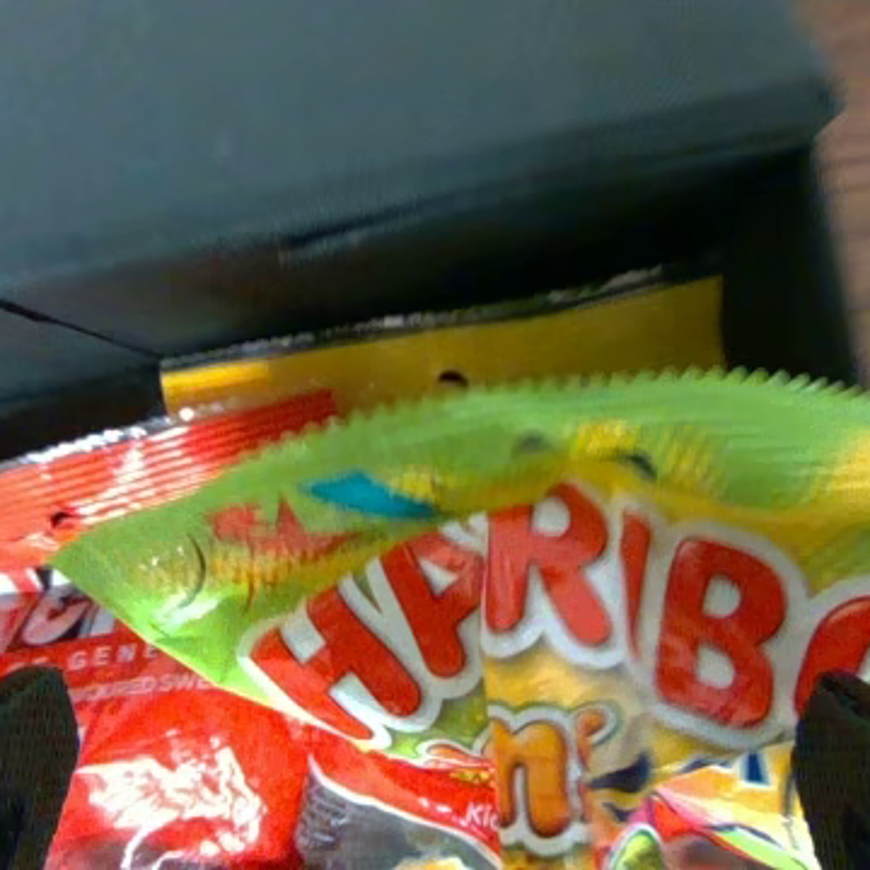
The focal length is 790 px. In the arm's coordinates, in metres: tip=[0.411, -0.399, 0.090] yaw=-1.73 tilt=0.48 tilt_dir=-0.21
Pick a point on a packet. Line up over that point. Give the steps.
Packet: at (554, 595)
Spot straight below the gripper: (418, 677)
Offset right in the picture ≈ 0.017 m
Offset up in the picture ≈ 0.012 m
Picture right, in the arm's axes = (cos(yaw), sin(yaw)) = (cos(-1.73), sin(-1.73)) = (-0.159, -0.987)
Picture up, in the arm's axes = (-sin(yaw), cos(yaw)) = (0.987, -0.159)
Move = offset right × picture right + offset up × picture up = 0.017 × (-0.159, -0.987) + 0.012 × (0.987, -0.159) = (0.009, -0.019) m
Target = tip + move = (0.411, -0.399) + (0.009, -0.019) = (0.420, -0.418) m
Distance to move = √(0.009² + (-0.019)²) = 0.021 m
Lined up to begin with (within 0.02 m)? 0.021 ≥ 0.02, so no
